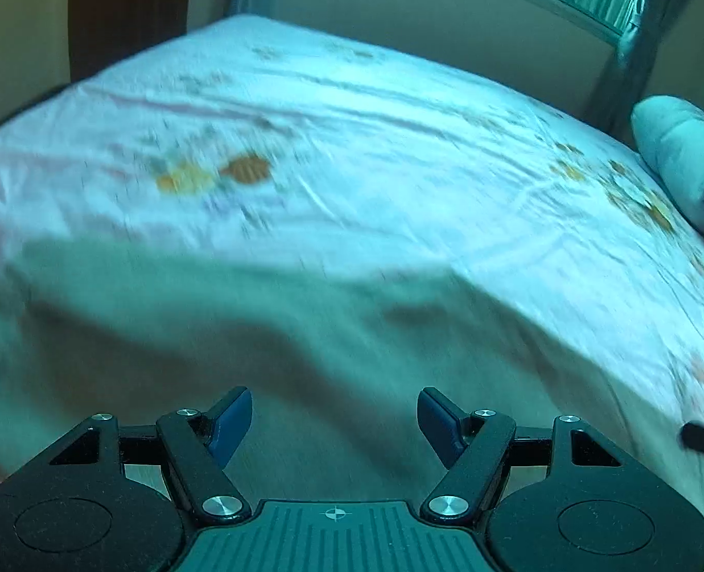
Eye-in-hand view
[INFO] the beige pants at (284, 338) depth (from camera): 22 cm
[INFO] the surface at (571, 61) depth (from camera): 131 cm
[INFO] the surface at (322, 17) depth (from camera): 136 cm
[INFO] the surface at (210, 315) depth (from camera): 22 cm
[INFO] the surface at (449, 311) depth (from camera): 27 cm
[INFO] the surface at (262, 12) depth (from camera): 131 cm
